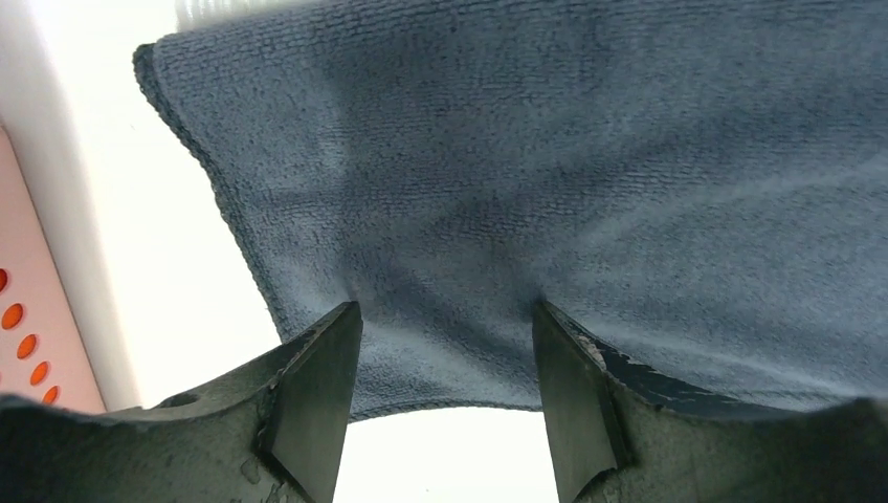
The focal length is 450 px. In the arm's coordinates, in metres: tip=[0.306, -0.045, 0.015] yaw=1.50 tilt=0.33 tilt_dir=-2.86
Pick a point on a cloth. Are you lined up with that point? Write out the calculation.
Cloth: at (524, 210)
Going straight down, the gripper lands at: (445, 305)
Offset right in the picture ~ 0.022 m
Offset up in the picture ~ 0.037 m
Picture right, in the arm's axes = (cos(yaw), sin(yaw)) = (cos(1.50), sin(1.50)) = (0.071, 0.997)
Picture up, in the arm's axes = (-sin(yaw), cos(yaw)) = (-0.997, 0.071)
Move = offset right * picture right + offset up * picture up = 0.022 * (0.071, 0.997) + 0.037 * (-0.997, 0.071) = (-0.035, 0.025) m
Goal = tip + move = (0.306, -0.045) + (-0.035, 0.025) = (0.271, -0.020) m
Distance to move = sqrt((-0.035)**2 + 0.025**2) = 0.043 m
Lined up (within 0.02 m)? 0.043 >= 0.02, so no
